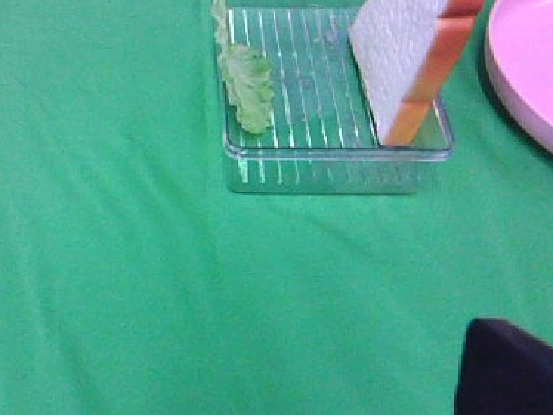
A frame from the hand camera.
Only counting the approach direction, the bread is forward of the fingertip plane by 333 mm.
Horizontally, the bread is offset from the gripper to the right.
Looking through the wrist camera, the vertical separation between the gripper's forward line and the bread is 3 mm up.
